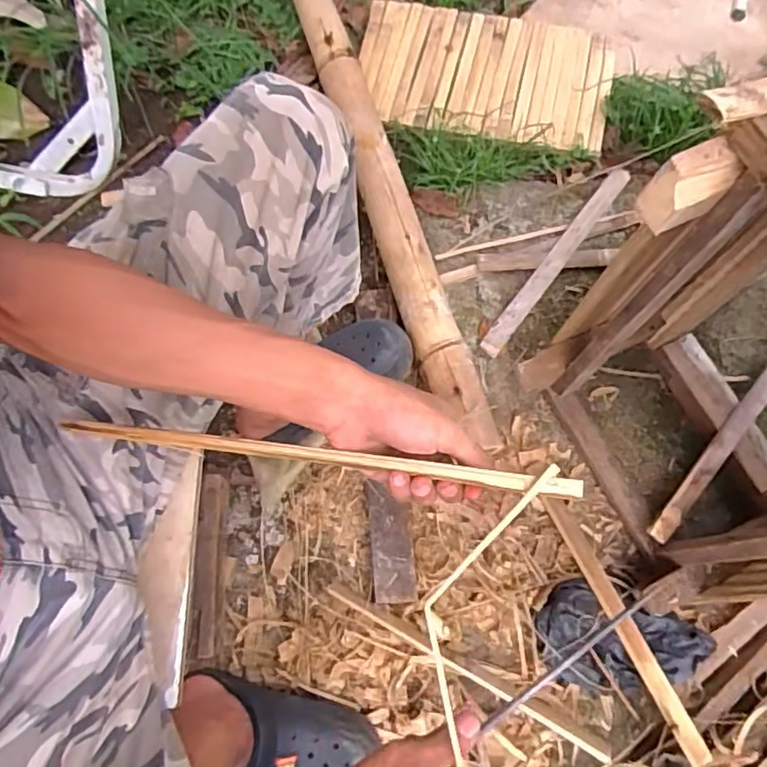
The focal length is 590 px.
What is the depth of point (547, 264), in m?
0.92
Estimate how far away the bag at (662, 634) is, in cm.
73.5
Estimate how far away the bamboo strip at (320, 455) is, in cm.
42.1
